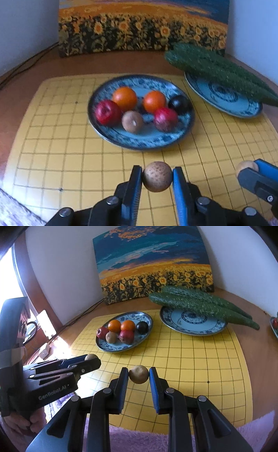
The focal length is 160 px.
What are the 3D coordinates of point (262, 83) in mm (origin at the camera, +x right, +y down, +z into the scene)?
(257, -72, 250)

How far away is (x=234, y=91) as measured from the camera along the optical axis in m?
0.29

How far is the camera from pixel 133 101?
0.667ft

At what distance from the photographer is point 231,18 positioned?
0.41 metres

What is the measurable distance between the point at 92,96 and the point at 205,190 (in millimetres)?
192

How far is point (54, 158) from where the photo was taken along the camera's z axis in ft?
0.53

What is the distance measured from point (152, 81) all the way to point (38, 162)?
214 mm

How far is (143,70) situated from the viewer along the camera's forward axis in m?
0.32

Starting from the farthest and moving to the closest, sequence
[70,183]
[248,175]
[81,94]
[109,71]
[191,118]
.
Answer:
[109,71]
[81,94]
[191,118]
[70,183]
[248,175]

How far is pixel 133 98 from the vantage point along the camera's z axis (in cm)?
20.3

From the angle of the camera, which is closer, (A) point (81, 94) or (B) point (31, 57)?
(A) point (81, 94)

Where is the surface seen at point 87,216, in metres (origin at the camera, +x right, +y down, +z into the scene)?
(-0.030, 0.054, 0.068)

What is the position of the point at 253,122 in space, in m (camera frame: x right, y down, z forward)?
(0.212, 0.013, 0.233)

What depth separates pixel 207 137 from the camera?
0.661 feet

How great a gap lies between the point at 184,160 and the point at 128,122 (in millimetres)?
81

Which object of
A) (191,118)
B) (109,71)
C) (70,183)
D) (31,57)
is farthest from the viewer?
(31,57)

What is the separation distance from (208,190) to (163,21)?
0.39m

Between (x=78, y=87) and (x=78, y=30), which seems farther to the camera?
(x=78, y=30)

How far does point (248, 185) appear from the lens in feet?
0.31

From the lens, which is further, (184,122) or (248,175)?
(184,122)

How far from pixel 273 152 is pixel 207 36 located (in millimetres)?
368

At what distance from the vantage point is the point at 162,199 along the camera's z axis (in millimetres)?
139

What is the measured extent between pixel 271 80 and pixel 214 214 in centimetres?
59.3
